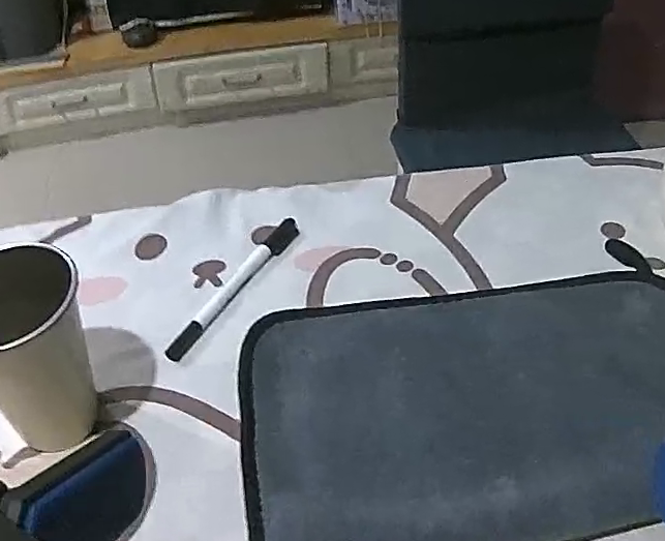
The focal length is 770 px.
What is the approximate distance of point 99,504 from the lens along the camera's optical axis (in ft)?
0.40

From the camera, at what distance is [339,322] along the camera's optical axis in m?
0.49

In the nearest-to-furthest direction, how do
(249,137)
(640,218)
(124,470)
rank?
(124,470)
(640,218)
(249,137)

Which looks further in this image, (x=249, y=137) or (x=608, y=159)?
(x=249, y=137)

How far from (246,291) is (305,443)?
146 mm

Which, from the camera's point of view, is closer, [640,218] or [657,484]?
[657,484]

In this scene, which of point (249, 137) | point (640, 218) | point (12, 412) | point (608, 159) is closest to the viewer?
point (12, 412)

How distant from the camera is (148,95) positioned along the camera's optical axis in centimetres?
209.7

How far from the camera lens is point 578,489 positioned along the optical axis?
1.231ft

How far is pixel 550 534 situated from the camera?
36.8cm

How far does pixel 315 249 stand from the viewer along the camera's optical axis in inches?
22.22

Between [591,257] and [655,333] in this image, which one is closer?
[655,333]

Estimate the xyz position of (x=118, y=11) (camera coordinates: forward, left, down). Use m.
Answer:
(2.019, 0.606, -0.714)

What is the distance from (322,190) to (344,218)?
0.04 meters

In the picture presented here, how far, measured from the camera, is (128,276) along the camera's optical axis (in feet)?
1.80

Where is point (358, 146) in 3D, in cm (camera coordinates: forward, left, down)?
(205.0, -6.7, -33.1)

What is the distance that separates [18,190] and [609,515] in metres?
1.95

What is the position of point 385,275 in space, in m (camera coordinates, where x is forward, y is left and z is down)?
(0.539, -0.037, 0.004)

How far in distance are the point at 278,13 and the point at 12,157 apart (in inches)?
34.60

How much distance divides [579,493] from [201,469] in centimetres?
20.8

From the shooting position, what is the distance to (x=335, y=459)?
0.41 metres

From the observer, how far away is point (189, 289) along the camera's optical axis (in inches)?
21.22

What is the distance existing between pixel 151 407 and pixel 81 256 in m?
0.17
